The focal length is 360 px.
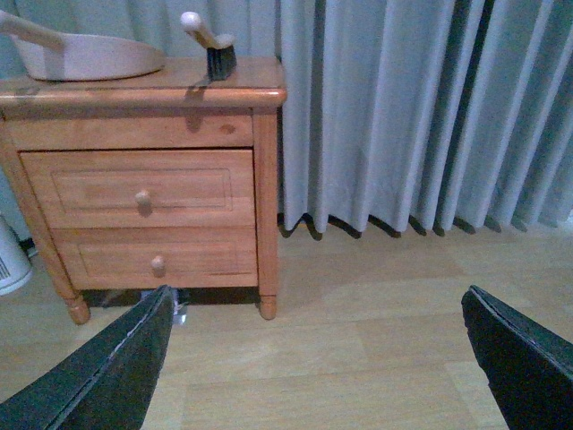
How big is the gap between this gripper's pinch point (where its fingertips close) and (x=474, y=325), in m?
0.044

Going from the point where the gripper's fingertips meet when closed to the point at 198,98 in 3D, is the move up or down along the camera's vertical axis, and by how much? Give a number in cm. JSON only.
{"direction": "up", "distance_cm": 20.4}

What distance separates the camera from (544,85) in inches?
32.68

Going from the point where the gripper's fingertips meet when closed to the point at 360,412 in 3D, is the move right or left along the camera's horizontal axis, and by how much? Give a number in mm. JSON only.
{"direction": "right", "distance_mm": 126}

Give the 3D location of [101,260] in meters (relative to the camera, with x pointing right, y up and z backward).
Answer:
(-0.361, -0.080, -0.694)

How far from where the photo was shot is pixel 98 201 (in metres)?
0.629

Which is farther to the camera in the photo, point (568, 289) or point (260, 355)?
point (568, 289)

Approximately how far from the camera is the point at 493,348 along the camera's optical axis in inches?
3.43

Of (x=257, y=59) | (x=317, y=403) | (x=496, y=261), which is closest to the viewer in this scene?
(x=317, y=403)

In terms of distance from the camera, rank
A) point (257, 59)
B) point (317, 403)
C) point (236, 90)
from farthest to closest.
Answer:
point (257, 59) → point (317, 403) → point (236, 90)

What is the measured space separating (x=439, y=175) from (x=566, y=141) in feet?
1.033

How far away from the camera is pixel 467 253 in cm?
102.9

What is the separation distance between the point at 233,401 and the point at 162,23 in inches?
30.52

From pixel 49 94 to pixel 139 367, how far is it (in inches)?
23.25

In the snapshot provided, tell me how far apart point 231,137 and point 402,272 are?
62.7 centimetres

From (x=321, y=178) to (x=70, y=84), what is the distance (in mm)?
563

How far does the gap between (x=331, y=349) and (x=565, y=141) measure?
0.773 m

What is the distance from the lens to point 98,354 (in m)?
0.072

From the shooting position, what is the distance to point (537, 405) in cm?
7.5

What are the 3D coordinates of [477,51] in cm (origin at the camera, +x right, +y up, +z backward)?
(44.6, 39.1, -82.3)

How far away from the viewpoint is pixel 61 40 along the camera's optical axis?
21.62 inches

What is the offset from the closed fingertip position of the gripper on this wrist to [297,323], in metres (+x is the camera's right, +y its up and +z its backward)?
(0.019, -0.217, -0.716)

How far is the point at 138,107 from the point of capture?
0.538m

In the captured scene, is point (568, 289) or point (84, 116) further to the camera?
point (568, 289)

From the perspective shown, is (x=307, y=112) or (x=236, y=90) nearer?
(x=236, y=90)

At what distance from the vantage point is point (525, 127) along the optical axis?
87.3 centimetres

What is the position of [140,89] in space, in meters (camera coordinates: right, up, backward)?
(-0.218, 0.195, -0.530)
